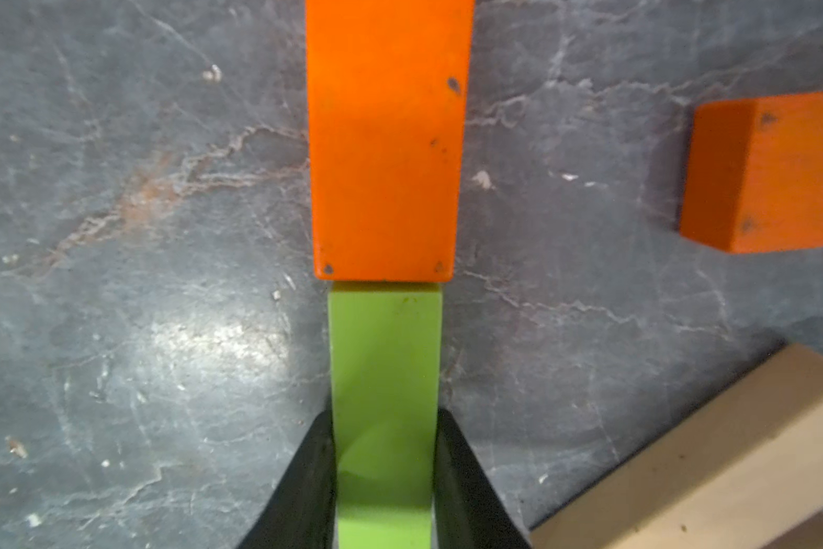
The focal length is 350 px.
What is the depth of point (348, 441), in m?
0.08
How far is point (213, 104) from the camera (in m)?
0.08
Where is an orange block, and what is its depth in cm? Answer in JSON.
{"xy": [793, 160], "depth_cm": 6.9}
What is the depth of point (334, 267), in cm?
7.1
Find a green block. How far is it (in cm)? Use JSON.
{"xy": [385, 319], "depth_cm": 7.6}
